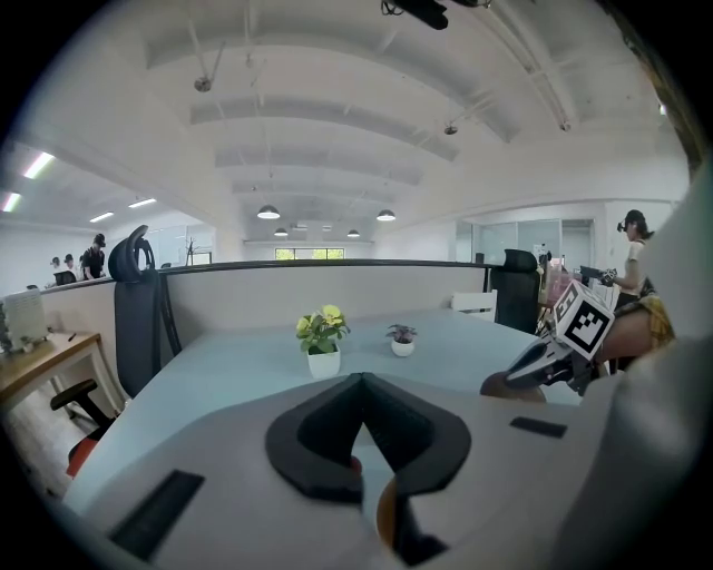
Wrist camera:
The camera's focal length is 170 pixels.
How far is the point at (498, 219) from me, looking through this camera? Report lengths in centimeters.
~349.3 cm
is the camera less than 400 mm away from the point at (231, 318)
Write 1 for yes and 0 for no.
0
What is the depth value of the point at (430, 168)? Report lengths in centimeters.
~343.4 cm
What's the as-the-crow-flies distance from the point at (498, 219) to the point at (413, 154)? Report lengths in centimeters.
~277.0 cm
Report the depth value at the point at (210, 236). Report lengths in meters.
~3.497 m
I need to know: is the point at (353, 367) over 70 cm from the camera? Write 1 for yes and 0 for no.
0
